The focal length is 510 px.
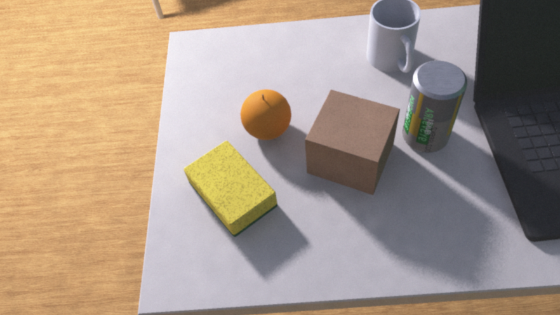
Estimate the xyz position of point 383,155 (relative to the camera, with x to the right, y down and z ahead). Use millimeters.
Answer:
(131, -3, 646)

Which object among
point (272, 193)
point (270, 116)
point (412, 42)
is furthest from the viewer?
point (412, 42)

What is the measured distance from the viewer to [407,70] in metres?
0.76

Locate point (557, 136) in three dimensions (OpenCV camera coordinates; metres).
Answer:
(0.383, -0.029, 0.701)

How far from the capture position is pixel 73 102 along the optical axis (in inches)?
80.88

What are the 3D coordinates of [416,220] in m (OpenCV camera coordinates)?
(0.178, 0.081, 0.661)

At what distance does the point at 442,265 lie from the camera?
2.049 ft

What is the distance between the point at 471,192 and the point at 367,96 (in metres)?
0.21

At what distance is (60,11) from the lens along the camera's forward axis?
238.9cm

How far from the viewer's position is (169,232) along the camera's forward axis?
26.70 inches

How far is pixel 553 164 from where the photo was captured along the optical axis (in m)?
0.68

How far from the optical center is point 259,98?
710mm

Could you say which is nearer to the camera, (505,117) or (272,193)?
(272,193)

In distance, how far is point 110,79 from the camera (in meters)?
2.11

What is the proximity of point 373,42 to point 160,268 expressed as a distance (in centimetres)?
45.5

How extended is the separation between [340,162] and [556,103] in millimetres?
342

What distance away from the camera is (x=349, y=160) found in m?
0.64

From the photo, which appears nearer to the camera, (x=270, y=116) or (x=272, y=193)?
(x=272, y=193)

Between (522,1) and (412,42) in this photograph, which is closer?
(522,1)

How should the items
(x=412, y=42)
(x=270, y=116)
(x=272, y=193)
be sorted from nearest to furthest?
1. (x=272, y=193)
2. (x=270, y=116)
3. (x=412, y=42)

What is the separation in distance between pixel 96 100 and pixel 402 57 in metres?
1.58

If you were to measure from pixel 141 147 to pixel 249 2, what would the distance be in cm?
87.8

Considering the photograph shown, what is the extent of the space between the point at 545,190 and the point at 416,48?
1.009ft
